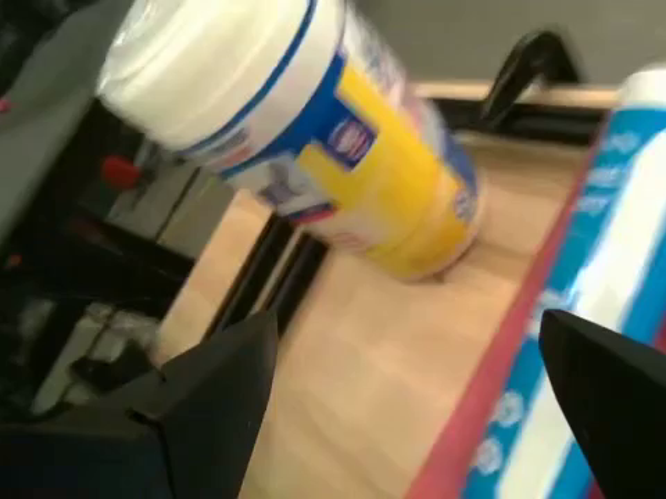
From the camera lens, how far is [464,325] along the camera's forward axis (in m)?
0.279

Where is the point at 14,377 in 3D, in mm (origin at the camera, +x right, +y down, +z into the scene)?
(-267, 108, 405)

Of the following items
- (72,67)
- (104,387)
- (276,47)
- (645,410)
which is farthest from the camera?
(72,67)

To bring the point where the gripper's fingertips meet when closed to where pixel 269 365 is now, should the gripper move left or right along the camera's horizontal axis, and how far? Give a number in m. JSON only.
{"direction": "left", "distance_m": 0.035}

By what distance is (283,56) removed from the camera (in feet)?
0.590

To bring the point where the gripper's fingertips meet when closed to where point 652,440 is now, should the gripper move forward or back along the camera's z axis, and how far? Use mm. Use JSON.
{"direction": "back", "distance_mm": 41}

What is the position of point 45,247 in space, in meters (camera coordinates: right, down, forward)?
(-0.358, -0.002, 0.599)

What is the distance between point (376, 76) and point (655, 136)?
4.73 inches

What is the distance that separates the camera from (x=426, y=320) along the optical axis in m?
0.298

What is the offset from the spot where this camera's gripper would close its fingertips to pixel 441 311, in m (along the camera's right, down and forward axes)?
(0.051, 0.022, 0.186)

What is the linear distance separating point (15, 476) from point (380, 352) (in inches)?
11.22

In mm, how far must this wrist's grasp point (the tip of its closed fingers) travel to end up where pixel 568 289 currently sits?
97

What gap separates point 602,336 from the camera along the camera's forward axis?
8.4 cm

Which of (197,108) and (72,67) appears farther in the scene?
(72,67)

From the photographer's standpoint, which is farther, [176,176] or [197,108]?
[176,176]

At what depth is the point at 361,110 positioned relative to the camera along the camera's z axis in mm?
206

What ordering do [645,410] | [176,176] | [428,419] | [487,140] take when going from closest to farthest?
1. [645,410]
2. [428,419]
3. [487,140]
4. [176,176]

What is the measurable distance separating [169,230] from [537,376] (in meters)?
2.459

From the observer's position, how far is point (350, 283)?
1.178 ft

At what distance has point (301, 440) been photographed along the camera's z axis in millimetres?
329

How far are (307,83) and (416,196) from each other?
91 millimetres

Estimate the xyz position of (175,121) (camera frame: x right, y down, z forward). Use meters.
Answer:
(-0.064, -0.053, 0.193)

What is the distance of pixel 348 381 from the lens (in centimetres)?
32.2

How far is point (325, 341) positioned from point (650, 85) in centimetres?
26.4

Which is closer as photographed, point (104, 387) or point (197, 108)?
point (197, 108)

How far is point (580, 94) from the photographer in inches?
10.73

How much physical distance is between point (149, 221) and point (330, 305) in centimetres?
255.0
